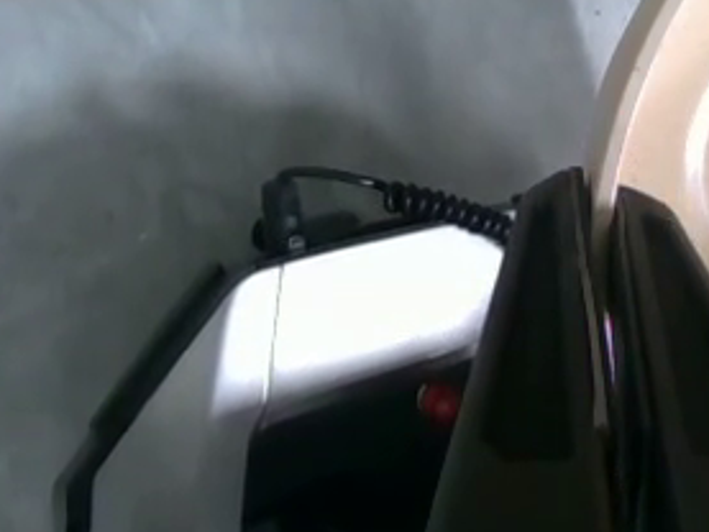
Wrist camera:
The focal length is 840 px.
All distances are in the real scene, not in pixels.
**Question:** Between pixel (213, 372) and pixel (433, 231), what's the distance?
**Answer:** approximately 16.1 cm

**Question:** How much is the distance from pixel (72, 482) to pixel (254, 471)?
**Answer:** approximately 10.1 cm

**Question:** For the log: distance between pixel (72, 310) and pixel (293, 290)?
**Answer:** approximately 27.1 cm

**Question:** In this image, is pixel (293, 290) over 20 cm away from the camera? Return a boolean.
**Answer:** true

